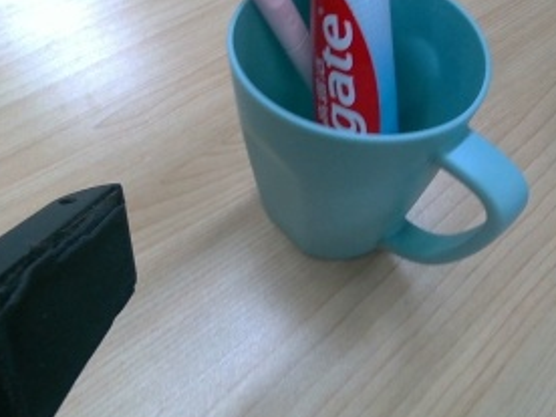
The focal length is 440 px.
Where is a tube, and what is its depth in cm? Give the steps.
Location: (351, 47)
Opposite edges: (313, 50), (394, 46)
Size in pixels = √((394 − 313)² + (50 − 46)²) = 81 px
Real size ≈ 2.7 cm
Depth = focal length × real size / size in pixels = 440 × 2.7 / 81 = 14.7 cm
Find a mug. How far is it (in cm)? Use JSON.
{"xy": [357, 166], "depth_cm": 13.3}
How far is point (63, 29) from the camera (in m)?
0.282
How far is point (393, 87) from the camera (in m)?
0.157
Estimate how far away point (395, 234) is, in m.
0.194
